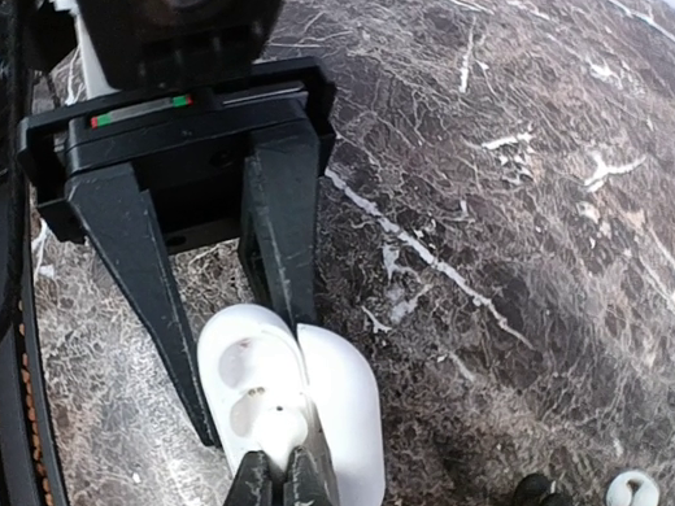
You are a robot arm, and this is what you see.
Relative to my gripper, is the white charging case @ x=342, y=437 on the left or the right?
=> right
